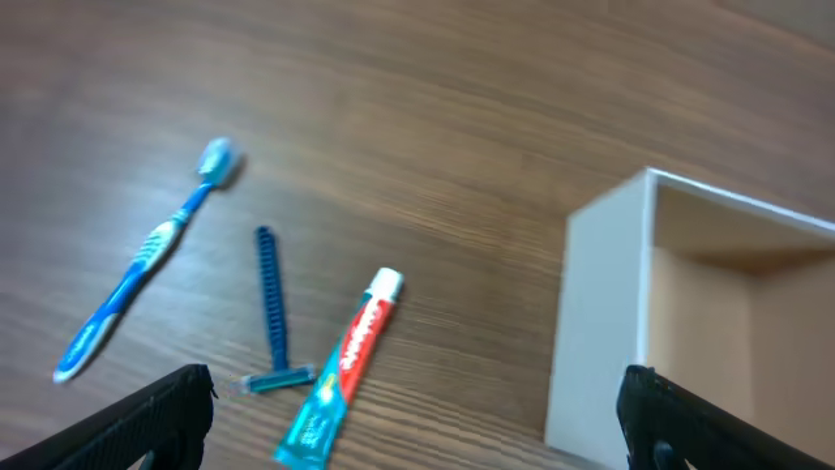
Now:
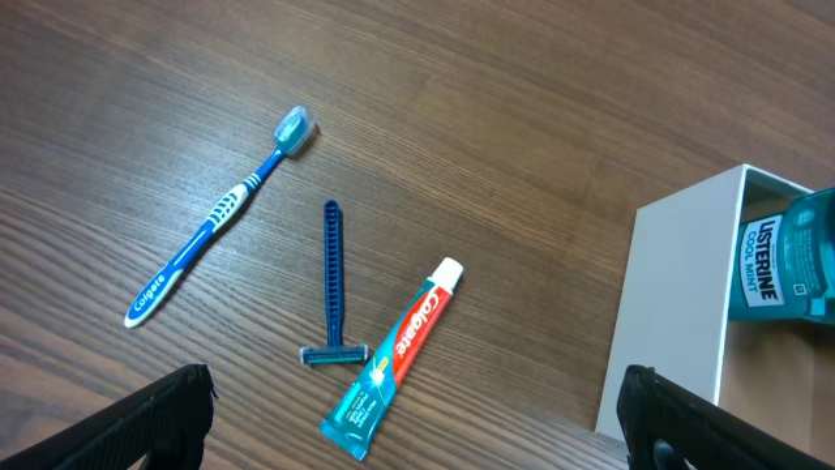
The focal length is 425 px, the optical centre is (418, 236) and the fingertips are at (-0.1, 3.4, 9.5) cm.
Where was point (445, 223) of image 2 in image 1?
[380, 235]
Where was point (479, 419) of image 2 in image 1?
[435, 423]
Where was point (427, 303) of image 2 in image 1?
[369, 315]
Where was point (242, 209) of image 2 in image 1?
[172, 245]
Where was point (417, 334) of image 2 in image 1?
[362, 347]
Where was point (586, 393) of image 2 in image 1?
[539, 383]
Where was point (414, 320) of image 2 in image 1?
[357, 333]
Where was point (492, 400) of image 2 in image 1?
[446, 402]
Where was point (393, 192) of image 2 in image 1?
[326, 210]
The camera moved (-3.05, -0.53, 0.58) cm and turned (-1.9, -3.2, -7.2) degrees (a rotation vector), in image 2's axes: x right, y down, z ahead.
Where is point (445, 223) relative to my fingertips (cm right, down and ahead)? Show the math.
Match in image 1: (380, 235)
Lens distortion: small
With the camera's turn undone = (380, 235) rotated by (1.9, 3.2, 7.2) degrees = (405, 218)
Parallax in x = 405 − 445 = -40 px
Pixels from centre = 405 − 418 = -13 px
Depth = (focal length × move right − pixels from centre × move ahead) ÷ parallax = (425 × (-3.05) − (-13) × 0.58) ÷ (-40) = (-1296.25 − (-7.54)) ÷ (-40) = -1288.71 ÷ (-40) = 32.2 cm
Right of the camera = (x − centre x) × depth ÷ focal length = (445 − 418) × 32.2 ÷ 425 = 2.0 cm
Down from the camera = (y − centre y) × depth ÷ focal length = (223 − 236) × 32.2 ÷ 425 = -1.0 cm
From the fingertips = (right, down, depth) − fingertips = (2.0, -1.0, 32.2) − (-0.1, 3.4, 9.5) = (2.1, -4.4, 22.7) cm
Is that point where the fingertips would close? no
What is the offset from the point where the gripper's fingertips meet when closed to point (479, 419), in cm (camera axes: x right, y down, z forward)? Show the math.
Match in image 1: (435, 423)
Lens distortion: small
With the camera's turn undone = (435, 423) rotated by (1.9, 3.2, 7.2) degrees = (436, 409)
Parallax in x = 436 − 479 = -43 px
Pixels from centre = 436 − 418 = 18 px
Depth = (focal length × move right − pixels from centre × move ahead) ÷ parallax = (425 × (-3.05) − 18 × 0.58) ÷ (-43) = (-1296.25 − 10.44) ÷ (-43) = -1306.69 ÷ (-43) = 30.4 cm
Right of the camera = (x − centre x) × depth ÷ focal length = (479 − 418) × 30.4 ÷ 425 = 4.4 cm
Down from the camera = (y − centre y) × depth ÷ focal length = (419 − 236) × 30.4 ÷ 425 = 13.1 cm
From the fingertips = (right, down, depth) − fingertips = (4.4, 13.1, 30.4) − (-0.1, 3.4, 9.5) = (4.5, 9.7, 20.9) cm
Is that point where the fingertips would close? no
